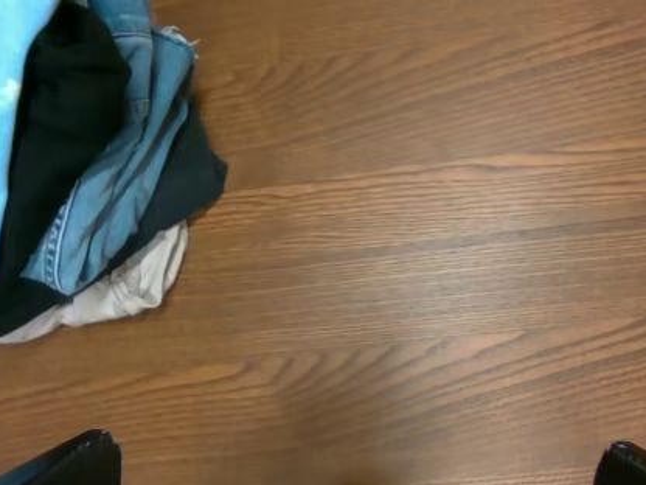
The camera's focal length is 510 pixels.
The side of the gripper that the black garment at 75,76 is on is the left.
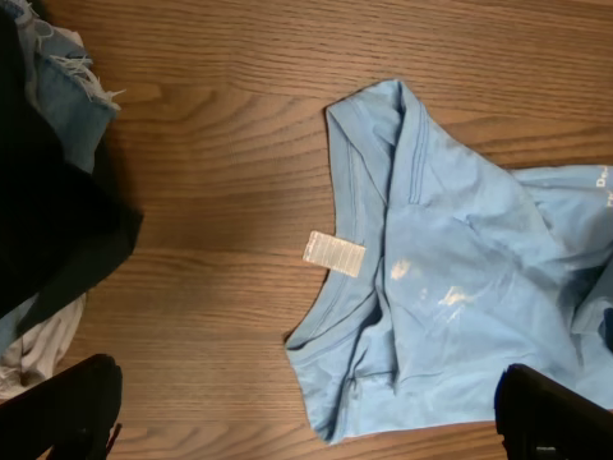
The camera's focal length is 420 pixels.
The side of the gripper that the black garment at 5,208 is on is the left.
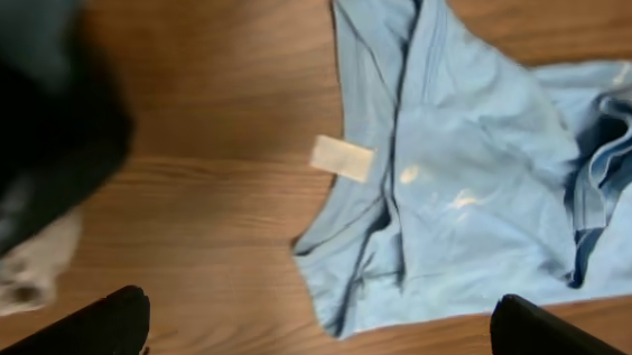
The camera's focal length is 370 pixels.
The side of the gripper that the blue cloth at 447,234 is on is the right.
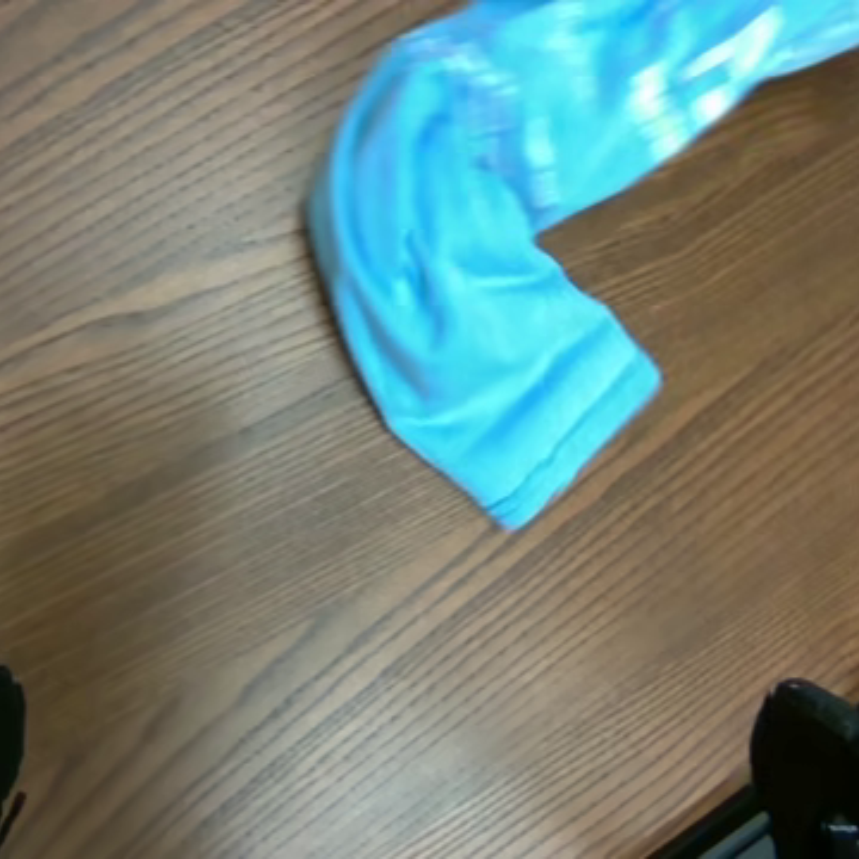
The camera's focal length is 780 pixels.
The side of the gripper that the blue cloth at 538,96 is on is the right.
